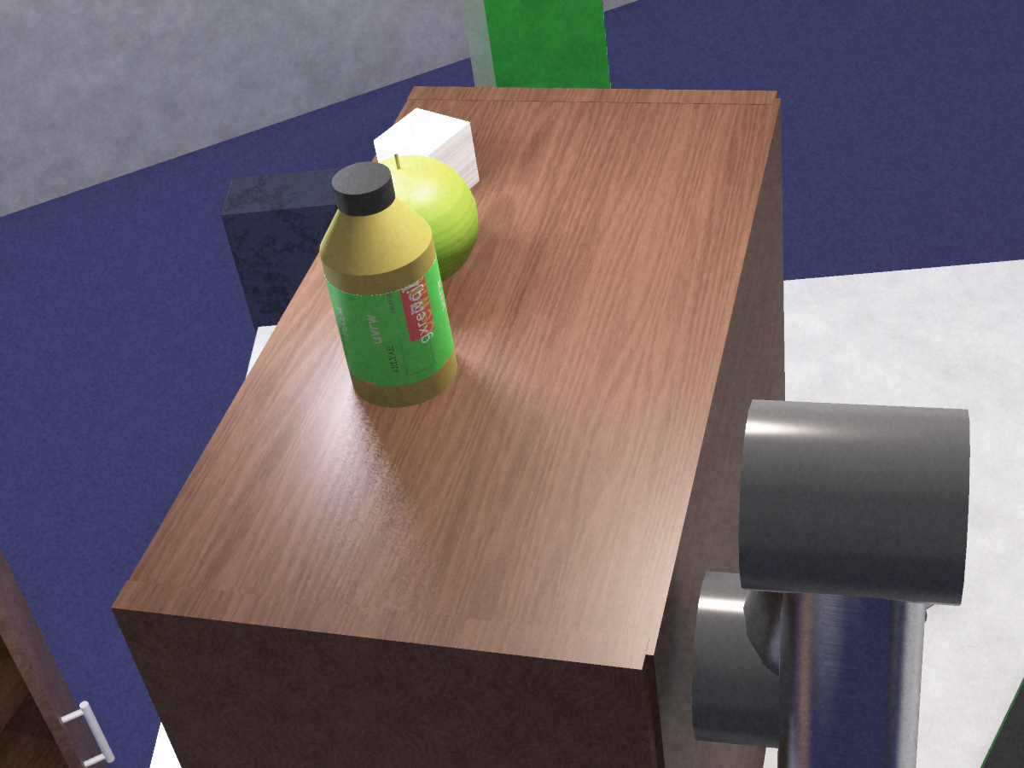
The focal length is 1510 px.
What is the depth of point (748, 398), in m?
0.943
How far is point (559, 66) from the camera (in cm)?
328.2
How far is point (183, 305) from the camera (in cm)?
336.1
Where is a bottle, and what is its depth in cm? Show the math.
Location: (386, 292)
Endpoints: (359, 163), (408, 405)
Size in pixels = sqrt((408 - 359)^2 + (405 - 163)^2) = 247 px
Physical size ≈ 13.3 cm
Distance from the camera = focal length * physical size / size in pixels = 1510 * 13.3 / 247 = 81.3 cm
